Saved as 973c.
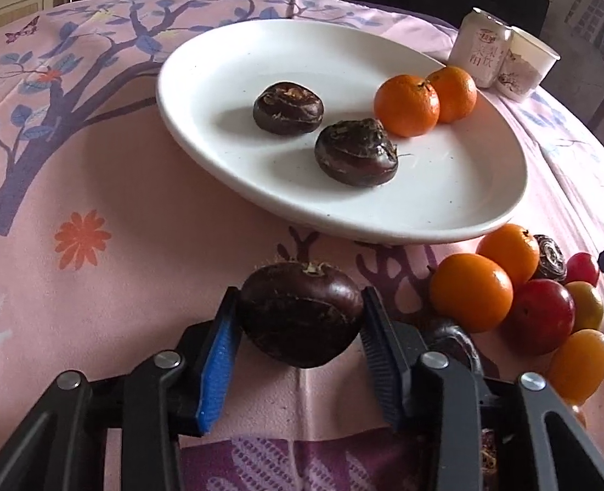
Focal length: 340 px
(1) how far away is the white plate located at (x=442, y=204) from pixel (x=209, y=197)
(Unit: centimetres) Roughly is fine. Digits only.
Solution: 13
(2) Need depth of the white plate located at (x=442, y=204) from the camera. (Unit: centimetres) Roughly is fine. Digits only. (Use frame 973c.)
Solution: 19
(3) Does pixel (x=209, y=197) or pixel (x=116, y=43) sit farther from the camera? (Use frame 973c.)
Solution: pixel (x=116, y=43)
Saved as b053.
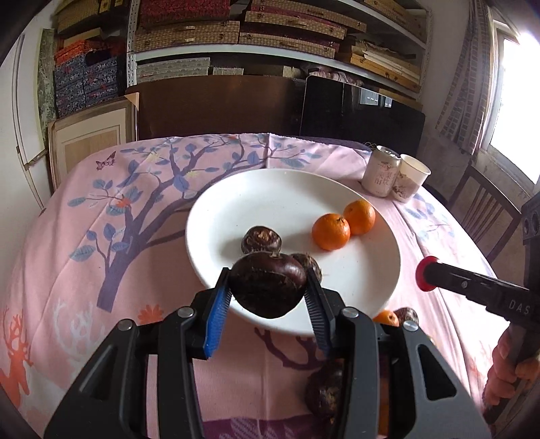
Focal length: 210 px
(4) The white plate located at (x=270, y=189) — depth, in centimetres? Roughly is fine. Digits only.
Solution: 31
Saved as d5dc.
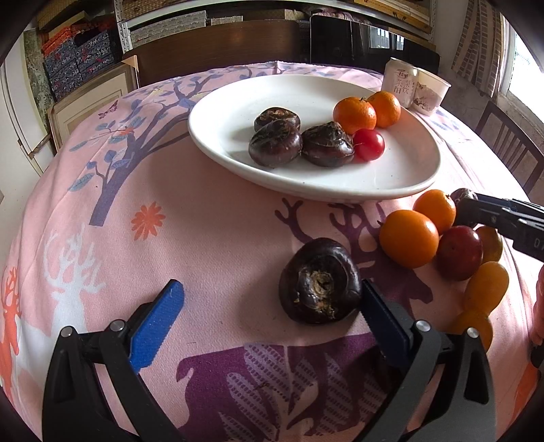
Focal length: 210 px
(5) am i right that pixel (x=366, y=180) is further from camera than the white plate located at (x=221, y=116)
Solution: No
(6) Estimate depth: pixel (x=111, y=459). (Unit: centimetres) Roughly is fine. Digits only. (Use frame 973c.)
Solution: 9
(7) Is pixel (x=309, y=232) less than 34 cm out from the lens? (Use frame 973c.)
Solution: Yes
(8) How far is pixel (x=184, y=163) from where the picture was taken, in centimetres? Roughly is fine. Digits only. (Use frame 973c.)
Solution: 18
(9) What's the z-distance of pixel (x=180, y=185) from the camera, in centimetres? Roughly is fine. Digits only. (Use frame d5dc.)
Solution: 16
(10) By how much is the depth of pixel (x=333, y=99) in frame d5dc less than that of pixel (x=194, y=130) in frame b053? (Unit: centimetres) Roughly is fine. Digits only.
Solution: 72
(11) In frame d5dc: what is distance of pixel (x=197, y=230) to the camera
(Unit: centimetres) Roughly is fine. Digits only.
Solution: 14
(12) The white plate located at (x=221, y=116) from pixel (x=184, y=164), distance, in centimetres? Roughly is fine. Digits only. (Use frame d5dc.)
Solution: 7
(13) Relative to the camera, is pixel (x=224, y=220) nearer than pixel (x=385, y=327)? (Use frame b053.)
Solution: No
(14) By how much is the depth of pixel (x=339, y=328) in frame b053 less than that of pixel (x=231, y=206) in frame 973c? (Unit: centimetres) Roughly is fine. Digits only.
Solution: 9
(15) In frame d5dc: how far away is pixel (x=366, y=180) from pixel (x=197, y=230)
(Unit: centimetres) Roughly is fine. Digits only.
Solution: 13
